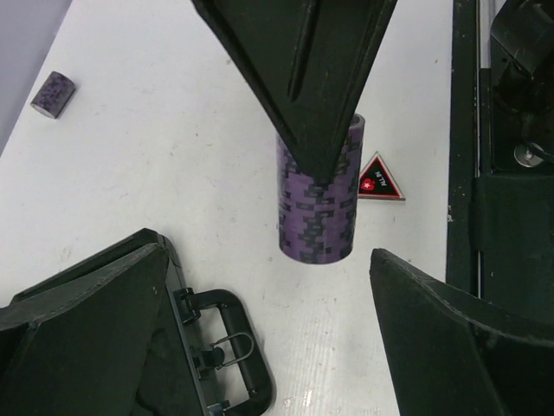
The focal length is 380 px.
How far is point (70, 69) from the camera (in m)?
0.669
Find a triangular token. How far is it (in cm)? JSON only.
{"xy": [379, 188], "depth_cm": 43.9}
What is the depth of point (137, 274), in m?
0.121
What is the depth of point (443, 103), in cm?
46.4
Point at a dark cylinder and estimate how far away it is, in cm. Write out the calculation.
Pixel: (318, 205)
Edges: (279, 189), (357, 189)
Apparent size = 357 - 279 = 78 px
Physical size ≈ 3.6 cm
Depth = focal length × physical size / apparent size = 380 × 3.6 / 78 = 17.5 cm
